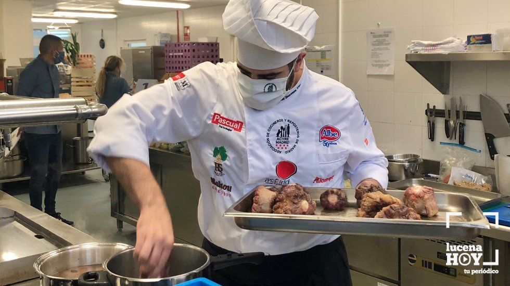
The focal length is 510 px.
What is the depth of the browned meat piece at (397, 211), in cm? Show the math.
Edges: (375, 214), (420, 216)
Physical size ~ 12.5 cm
Size in the image = sqrt((420 - 375)**2 + (216 - 214)**2) = 45 px
Distance = focal length * physical size / size in the image = 510 * 12.5 / 45 = 141.7 cm
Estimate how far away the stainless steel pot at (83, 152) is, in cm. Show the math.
Edges: (82, 136), (82, 164)
Physical size ~ 36.7 cm
Size in the image = 164 - 136 = 28 px
Distance = focal length * physical size / size in the image = 510 * 36.7 / 28 = 668.5 cm
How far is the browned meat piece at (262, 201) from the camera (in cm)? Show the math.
Edges: (266, 186), (259, 212)
Physical size ~ 7.4 cm
Size in the image = sqrt((266 - 259)**2 + (212 - 186)**2) = 27 px
Distance = focal length * physical size / size in the image = 510 * 7.4 / 27 = 139.8 cm
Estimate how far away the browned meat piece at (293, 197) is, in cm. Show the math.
Edges: (272, 206), (316, 206)
Physical size ~ 12.1 cm
Size in the image = 316 - 272 = 44 px
Distance = focal length * physical size / size in the image = 510 * 12.1 / 44 = 140.2 cm
